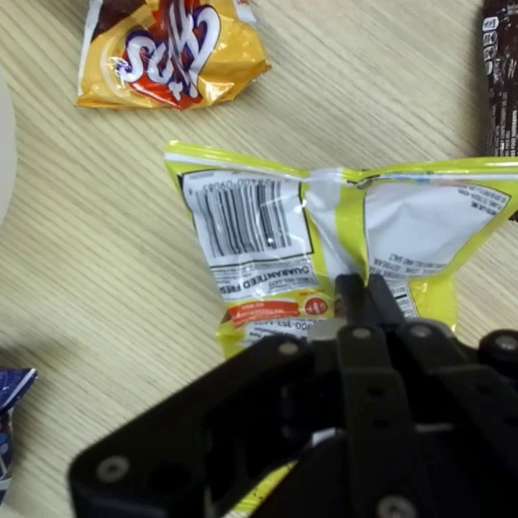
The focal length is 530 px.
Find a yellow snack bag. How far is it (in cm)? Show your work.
Location: (173, 51)
Edges: (82, 54), (265, 54)
Size in pixels = 265 − 82 = 183 px
Actual size ≈ 9.5 cm
Depth = focal length × actual size ÷ size in pixels = 530 × 9.5 ÷ 183 = 27.5 cm
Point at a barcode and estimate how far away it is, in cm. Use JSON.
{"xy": [247, 229], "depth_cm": 17.4}
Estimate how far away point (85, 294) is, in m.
0.308
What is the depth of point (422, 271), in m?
0.172
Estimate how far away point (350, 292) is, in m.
0.154
